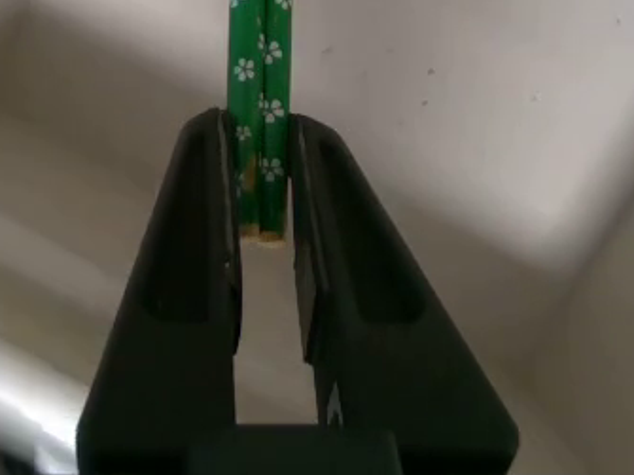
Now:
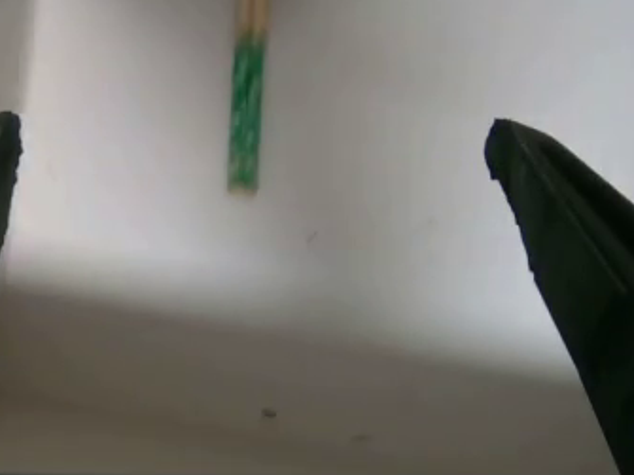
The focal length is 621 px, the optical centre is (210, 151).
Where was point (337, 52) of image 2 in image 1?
out of view
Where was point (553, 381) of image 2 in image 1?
[487, 247]
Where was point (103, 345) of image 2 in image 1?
[101, 88]
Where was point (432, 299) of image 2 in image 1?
[412, 143]
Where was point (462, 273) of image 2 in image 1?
[447, 128]
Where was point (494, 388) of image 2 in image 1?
[435, 237]
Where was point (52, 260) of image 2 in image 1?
out of view
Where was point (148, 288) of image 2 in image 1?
[160, 49]
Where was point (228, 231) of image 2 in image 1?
hidden
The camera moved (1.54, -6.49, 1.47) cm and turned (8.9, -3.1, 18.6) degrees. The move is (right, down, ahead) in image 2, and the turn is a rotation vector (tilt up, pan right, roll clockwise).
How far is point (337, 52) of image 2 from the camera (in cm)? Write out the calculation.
Match in image 1: out of view, so can't triangulate
Depth by eye ≈ 30.0 cm
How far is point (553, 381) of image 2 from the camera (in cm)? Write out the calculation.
Match in image 1: (487, 247)
Lens distortion: small
With the camera's turn undone = (487, 247) rotated by (-8.9, 3.1, -18.6) degrees = (569, 245)
Parallax in y = 245 - 381 = -136 px
Pixels from centre = 245 - 151 = 94 px
Depth = (focal length · move down - pixels from centre · move ahead) / parallax = (621 · (-6.49) - 94 · 1.47) / (-136) = (-4030.29 - 138.18) / (-136) = -4168.47 / (-136) = 30.7 cm
